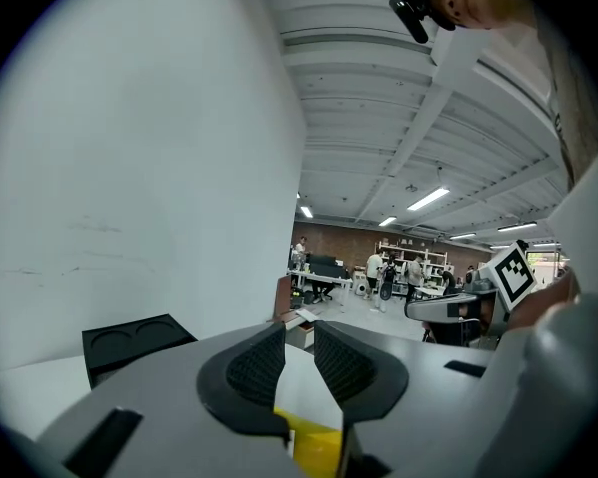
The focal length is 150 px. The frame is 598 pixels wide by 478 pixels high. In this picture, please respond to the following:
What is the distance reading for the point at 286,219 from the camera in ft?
4.62

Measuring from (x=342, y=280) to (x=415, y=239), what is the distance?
11.424ft

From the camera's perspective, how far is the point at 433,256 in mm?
4354

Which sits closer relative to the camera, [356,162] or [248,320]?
[248,320]

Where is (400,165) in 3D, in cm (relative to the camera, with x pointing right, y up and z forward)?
(147.8, 109.3, 185.9)

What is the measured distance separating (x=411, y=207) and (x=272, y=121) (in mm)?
3184

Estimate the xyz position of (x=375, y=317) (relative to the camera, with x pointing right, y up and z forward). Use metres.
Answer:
(1.732, -1.757, 2.933)

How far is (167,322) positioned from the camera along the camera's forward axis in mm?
242

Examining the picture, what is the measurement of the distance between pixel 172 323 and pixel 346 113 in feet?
7.23

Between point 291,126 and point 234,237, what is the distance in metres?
1.16

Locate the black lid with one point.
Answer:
(127,343)

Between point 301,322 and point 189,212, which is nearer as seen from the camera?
point 189,212

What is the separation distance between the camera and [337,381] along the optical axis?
66mm

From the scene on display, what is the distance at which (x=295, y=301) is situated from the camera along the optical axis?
9.886 feet

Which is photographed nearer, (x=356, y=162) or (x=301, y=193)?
(x=356, y=162)

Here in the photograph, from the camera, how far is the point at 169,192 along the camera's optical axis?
1.118ft

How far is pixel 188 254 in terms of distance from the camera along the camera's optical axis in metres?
0.43

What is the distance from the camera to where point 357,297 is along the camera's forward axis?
4.37 meters
